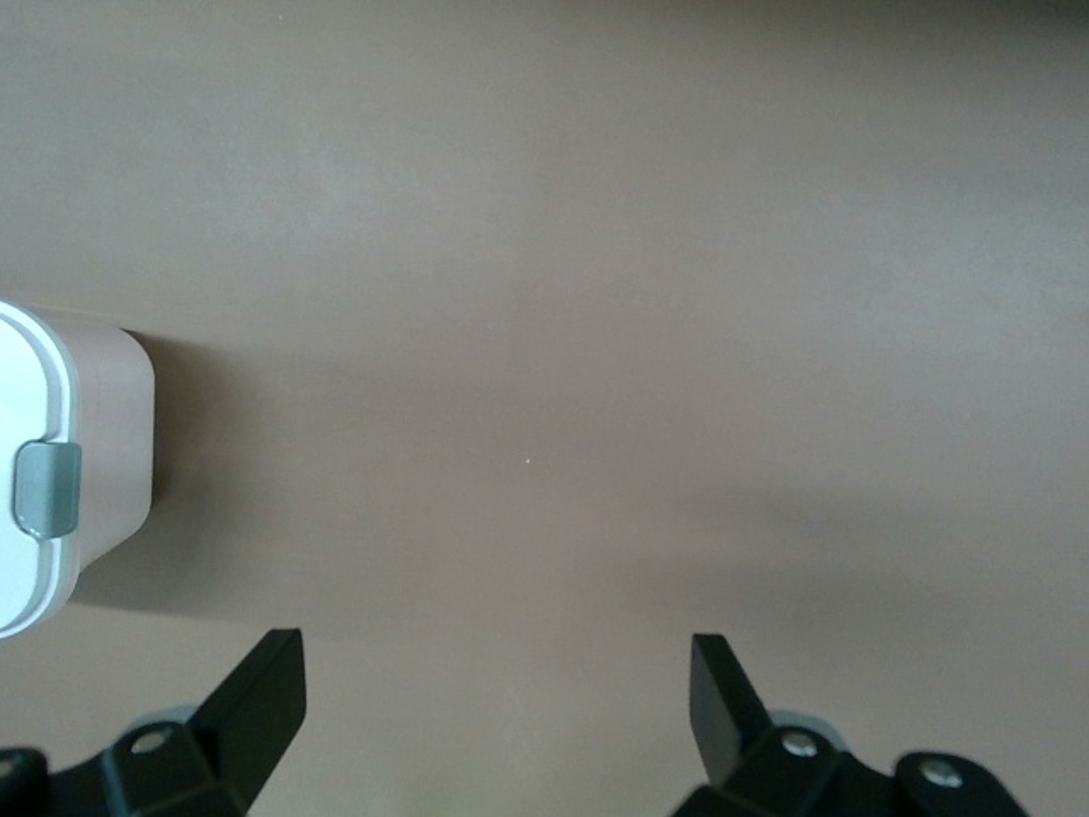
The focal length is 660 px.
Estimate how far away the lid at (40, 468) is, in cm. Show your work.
True size ≈ 20.7 cm
Edge pixels: (40, 320), (40, 618)
Size in pixels = 618 − 320 = 298 px
Depth = focal length × true size / size in pixels = 660 × 20.7 / 298 = 45.8 cm
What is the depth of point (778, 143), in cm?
53.7
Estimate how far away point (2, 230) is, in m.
0.559
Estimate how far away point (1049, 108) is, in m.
0.529
